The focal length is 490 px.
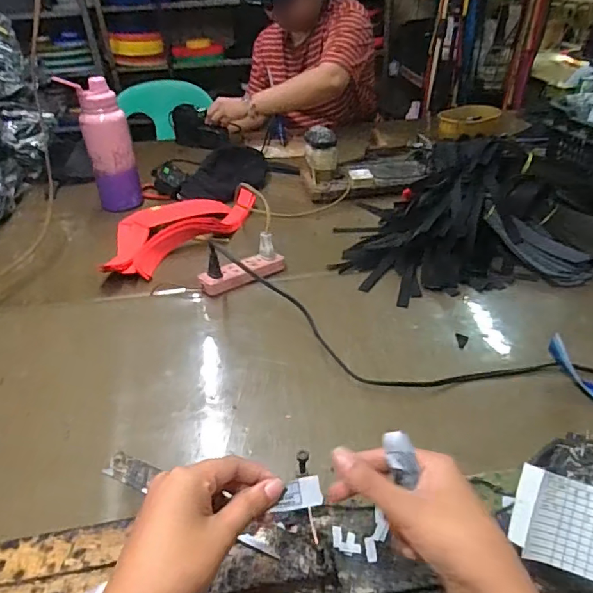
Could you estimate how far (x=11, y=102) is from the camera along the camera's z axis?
111.8 centimetres

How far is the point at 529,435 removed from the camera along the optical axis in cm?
52.6

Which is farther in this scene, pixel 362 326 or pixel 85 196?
pixel 85 196

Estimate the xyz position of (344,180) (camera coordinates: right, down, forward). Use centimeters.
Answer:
(10.7, -26.0, 110.4)

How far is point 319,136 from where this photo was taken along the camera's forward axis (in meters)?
1.063

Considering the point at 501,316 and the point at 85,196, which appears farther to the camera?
the point at 85,196

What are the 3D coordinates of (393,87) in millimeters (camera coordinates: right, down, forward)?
(475, -1023, 2418)

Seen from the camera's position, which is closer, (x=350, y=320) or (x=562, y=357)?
(x=562, y=357)

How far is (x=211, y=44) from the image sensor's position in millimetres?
2382

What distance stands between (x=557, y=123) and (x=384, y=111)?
164.2cm

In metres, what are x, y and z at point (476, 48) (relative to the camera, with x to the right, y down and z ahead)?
(0.701, -0.968, 1.929)

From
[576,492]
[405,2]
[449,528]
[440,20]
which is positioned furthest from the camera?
[405,2]

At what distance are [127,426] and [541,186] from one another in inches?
29.77

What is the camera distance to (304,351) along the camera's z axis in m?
0.651

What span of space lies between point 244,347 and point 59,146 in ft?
3.380

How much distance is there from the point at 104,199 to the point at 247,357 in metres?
0.630

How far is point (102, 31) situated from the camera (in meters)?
2.252

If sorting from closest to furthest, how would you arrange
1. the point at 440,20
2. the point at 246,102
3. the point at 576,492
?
1. the point at 576,492
2. the point at 246,102
3. the point at 440,20

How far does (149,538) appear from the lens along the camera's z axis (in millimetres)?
285

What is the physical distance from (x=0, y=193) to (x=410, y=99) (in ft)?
6.292

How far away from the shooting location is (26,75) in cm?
113.7

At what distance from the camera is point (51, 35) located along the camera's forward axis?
7.240ft

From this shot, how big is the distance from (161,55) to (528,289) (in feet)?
6.925
